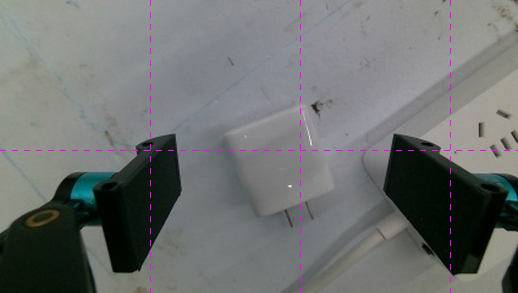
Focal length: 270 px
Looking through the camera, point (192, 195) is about 164 mm away.
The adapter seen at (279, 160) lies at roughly 137 mm from the camera.
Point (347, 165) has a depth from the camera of 166 mm.
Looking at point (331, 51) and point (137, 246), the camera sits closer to point (137, 246).
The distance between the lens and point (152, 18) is 155 mm.
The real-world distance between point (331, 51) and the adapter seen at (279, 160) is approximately 78 mm.
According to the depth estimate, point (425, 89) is 165 mm from the camera.
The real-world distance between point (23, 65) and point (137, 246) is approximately 151 mm.
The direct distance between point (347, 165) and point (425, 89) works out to 69 mm.
